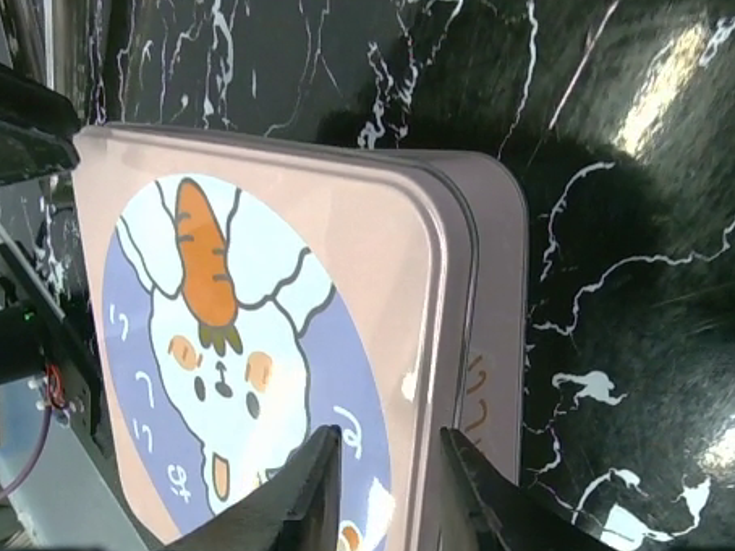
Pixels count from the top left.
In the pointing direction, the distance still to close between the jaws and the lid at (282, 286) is 53 millimetres.
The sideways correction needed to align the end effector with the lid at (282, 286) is 31 millimetres left.
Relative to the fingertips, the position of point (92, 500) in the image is lower.
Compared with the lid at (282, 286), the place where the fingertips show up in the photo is lower.
